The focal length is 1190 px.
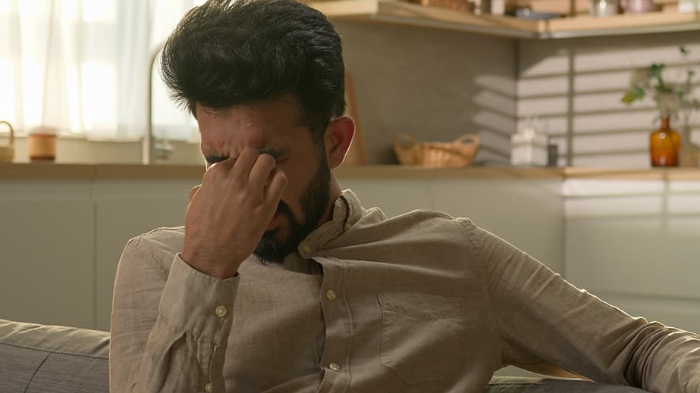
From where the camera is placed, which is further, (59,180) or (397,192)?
(397,192)

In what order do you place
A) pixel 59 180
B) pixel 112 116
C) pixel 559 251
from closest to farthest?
pixel 59 180
pixel 112 116
pixel 559 251

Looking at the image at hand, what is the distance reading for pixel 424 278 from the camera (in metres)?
1.67

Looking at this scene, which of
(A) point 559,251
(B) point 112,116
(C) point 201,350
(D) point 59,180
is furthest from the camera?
(A) point 559,251

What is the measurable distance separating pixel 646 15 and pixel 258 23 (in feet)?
13.0

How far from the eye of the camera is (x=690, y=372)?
1.42 meters

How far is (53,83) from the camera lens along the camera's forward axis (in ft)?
13.4

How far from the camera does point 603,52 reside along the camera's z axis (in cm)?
578

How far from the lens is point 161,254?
5.31 feet

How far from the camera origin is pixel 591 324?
161 cm

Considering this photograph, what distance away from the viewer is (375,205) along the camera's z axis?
434cm

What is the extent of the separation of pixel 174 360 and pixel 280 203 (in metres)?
0.30

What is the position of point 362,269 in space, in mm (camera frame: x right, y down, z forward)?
(17, 101, 1644)

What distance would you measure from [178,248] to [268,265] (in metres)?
0.13

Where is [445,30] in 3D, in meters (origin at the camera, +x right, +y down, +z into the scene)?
(0.44, -0.77, 5.60)

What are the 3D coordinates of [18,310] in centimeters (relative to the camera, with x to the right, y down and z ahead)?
(-91, 31, 323)

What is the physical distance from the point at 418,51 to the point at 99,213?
92.8 inches

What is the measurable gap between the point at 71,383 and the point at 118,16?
2.75 m

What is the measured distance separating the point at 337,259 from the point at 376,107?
143 inches

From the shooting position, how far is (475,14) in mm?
5301

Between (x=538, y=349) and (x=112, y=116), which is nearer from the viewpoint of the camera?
(x=538, y=349)

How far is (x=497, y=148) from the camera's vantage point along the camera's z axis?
5.98m

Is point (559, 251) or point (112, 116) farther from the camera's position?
point (559, 251)
